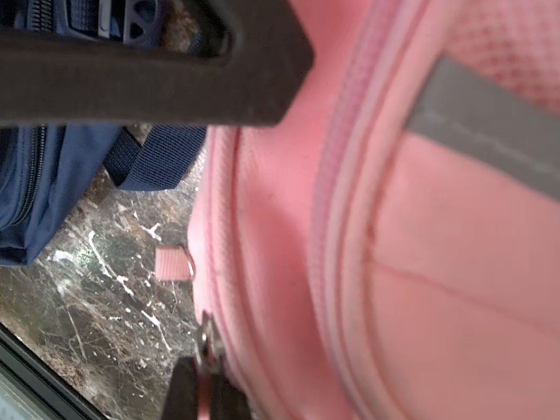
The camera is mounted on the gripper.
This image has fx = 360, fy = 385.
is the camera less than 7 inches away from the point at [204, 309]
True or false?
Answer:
True.
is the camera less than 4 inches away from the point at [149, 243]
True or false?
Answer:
False.
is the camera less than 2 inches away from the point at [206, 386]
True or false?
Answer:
False.
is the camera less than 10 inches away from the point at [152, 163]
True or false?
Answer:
True.
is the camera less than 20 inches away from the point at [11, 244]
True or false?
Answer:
True.
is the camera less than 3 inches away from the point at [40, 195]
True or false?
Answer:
False.
